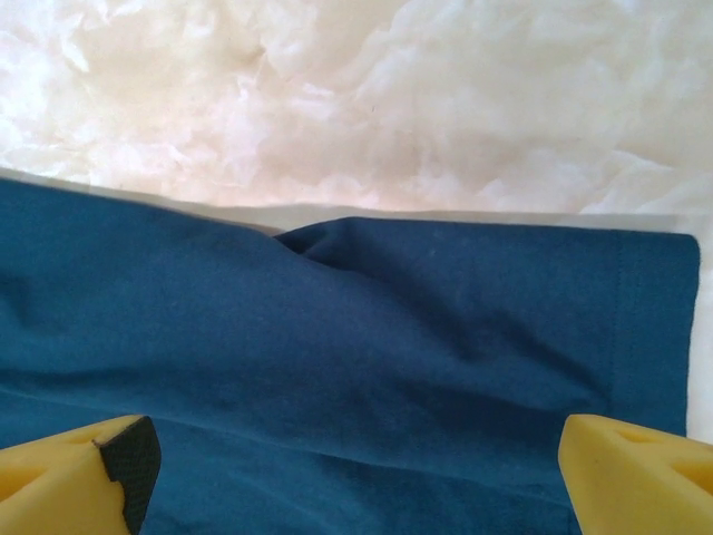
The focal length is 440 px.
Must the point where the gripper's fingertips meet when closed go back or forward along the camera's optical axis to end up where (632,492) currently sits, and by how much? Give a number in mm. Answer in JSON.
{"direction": "back", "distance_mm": 23}

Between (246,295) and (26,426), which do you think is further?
(26,426)

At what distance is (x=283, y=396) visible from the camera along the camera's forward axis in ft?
0.618

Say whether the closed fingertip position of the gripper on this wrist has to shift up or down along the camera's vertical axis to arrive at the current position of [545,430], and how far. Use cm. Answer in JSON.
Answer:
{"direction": "down", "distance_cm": 2.7}

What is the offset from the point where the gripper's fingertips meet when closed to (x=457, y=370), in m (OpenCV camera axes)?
(0.040, 0.004, 0.082)

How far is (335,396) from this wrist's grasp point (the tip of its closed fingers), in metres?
0.094

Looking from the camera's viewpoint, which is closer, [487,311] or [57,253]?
[487,311]

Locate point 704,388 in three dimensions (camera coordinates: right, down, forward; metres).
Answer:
(0.136, 0.046, 0.170)

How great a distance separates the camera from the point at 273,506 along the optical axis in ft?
0.675

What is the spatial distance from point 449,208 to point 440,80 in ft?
0.169

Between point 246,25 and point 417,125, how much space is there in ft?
0.281

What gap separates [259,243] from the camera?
0.187 metres

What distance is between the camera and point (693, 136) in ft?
0.532

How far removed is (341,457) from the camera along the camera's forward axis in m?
0.187

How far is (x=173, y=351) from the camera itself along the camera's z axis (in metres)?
0.198

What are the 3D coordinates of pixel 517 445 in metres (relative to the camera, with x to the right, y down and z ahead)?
(0.063, 0.068, 0.171)

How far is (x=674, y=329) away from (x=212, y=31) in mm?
225

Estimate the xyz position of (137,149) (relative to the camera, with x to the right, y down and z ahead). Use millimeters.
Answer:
(-101, -56, 200)

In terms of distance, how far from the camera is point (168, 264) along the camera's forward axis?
0.195 m

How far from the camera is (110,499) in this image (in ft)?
0.255

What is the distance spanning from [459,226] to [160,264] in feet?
0.431

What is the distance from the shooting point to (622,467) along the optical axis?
7.3 centimetres

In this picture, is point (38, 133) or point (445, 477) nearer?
point (445, 477)

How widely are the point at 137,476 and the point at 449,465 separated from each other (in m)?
0.126

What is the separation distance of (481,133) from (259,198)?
9.8 cm
